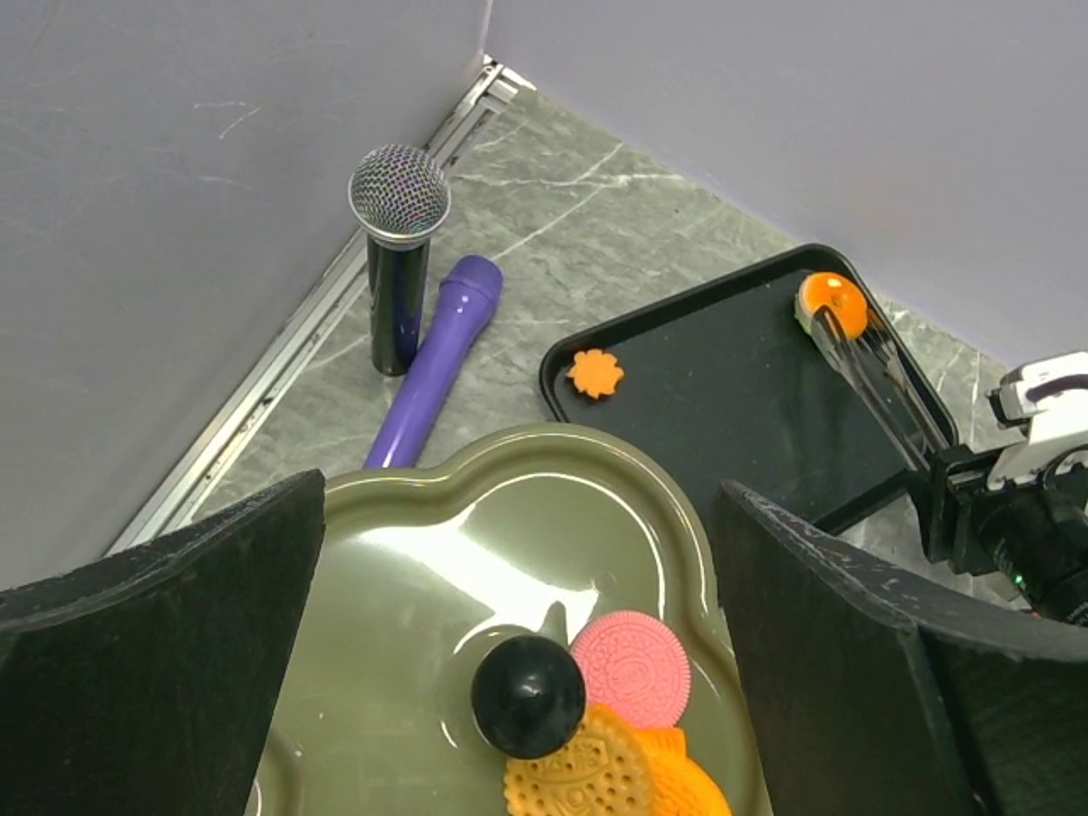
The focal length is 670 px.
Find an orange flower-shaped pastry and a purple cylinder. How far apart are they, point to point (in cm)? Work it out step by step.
Orange flower-shaped pastry: pixel (595, 373), depth ~ 54.9 cm
Purple cylinder: pixel (470, 289), depth ~ 52.3 cm
Gap in the image plane ~ 11.9 cm
Depth gap = 54.9 - 52.3 = 2.6 cm
Straight-line distance = sqrt(gap in the image plane**2 + depth gap**2) = sqrt(11.9**2 + 2.6**2) = 12.2 cm
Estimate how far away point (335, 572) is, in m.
0.24
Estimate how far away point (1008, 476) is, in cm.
39.6
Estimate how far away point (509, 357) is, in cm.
55.4
